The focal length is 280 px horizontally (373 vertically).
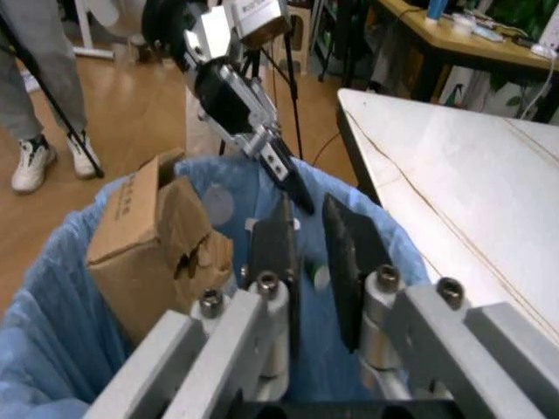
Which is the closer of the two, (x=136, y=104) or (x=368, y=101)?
(x=368, y=101)

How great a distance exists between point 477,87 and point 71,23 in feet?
12.006

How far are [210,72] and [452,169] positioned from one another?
41.1 centimetres

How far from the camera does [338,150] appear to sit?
2003mm

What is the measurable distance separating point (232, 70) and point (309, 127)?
1.926 m

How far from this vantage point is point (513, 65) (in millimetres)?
1250

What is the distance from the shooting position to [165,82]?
217.1 centimetres

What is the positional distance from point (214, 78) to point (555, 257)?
1.471 feet

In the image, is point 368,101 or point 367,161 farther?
point 368,101

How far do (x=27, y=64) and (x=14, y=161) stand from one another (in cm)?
56.4

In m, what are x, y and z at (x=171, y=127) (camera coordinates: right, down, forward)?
(-0.669, -0.419, 1.809)

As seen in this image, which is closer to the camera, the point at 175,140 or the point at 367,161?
the point at 367,161

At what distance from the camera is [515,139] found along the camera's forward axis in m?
0.576

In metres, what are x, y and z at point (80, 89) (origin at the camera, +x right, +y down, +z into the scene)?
(-0.875, -0.421, 1.256)

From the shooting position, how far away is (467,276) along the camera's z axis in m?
0.319

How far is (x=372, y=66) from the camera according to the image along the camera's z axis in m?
2.064

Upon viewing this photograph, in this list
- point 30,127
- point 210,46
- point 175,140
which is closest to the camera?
point 210,46

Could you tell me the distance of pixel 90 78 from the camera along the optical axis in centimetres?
203.2

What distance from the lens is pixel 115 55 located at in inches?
88.80

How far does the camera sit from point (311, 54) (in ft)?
10.010

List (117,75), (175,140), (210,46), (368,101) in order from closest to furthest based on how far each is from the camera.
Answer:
(210,46) < (368,101) < (175,140) < (117,75)

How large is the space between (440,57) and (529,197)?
955mm

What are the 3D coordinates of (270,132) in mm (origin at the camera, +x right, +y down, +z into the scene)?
(-5, -55, 256)
